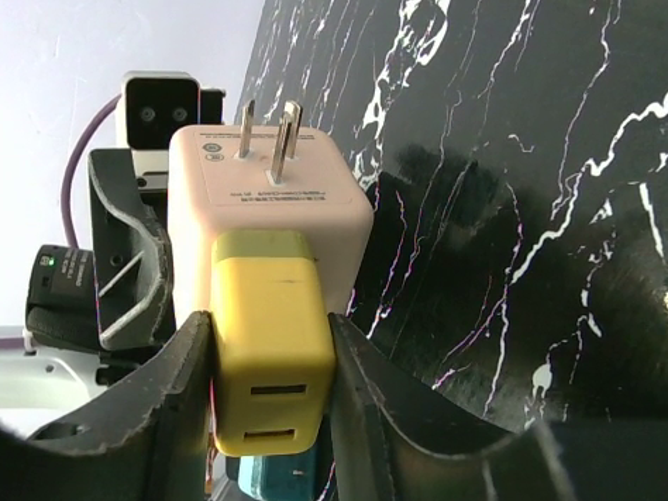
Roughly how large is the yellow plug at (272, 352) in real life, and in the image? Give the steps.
Physical size ≈ 5.6 cm
Opposite edges: (269, 231), (276, 454)
Apparent size = sqrt((276 - 269)^2 + (454 - 231)^2) = 223 px
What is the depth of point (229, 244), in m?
0.143
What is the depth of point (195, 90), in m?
0.308
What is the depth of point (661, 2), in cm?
12.2
